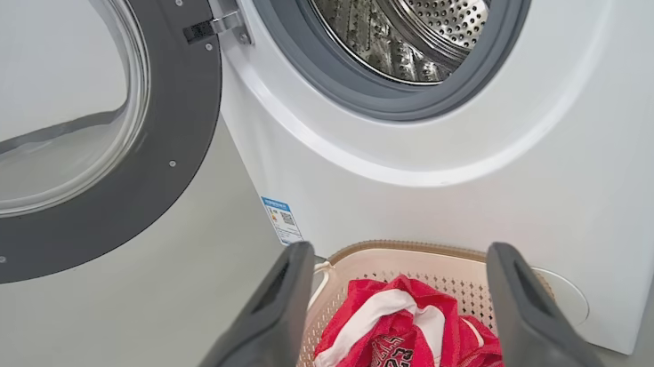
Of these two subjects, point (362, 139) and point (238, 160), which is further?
point (238, 160)

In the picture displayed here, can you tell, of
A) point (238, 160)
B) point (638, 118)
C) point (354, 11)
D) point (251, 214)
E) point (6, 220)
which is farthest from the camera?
point (238, 160)

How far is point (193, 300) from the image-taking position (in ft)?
2.739

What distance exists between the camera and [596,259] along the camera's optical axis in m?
0.433

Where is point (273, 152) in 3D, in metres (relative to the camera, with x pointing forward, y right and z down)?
(0.686, -0.080, -0.045)

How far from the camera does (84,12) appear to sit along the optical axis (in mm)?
488

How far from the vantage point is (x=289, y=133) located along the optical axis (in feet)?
2.086

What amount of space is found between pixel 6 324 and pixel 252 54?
766mm

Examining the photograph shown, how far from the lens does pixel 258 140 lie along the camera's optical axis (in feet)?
2.278

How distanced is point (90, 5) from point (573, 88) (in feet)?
1.569

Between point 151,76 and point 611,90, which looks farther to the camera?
point 151,76

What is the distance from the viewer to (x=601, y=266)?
433 mm

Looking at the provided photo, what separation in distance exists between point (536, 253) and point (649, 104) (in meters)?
0.211

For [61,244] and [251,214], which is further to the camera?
[251,214]

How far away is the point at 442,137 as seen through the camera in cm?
49.7

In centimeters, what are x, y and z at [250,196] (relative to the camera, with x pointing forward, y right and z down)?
(108.9, -18.3, 3.5)

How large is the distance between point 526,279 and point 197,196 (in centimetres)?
113.6

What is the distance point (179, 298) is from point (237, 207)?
283 mm

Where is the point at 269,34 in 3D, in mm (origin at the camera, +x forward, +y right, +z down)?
(580, -71, -185)

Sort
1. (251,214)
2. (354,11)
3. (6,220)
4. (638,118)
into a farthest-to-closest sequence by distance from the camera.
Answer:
1. (251,214)
2. (354,11)
3. (6,220)
4. (638,118)

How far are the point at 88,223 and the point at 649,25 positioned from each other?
0.598 m

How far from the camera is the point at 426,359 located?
0.452m

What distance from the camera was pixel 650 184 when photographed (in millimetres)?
356
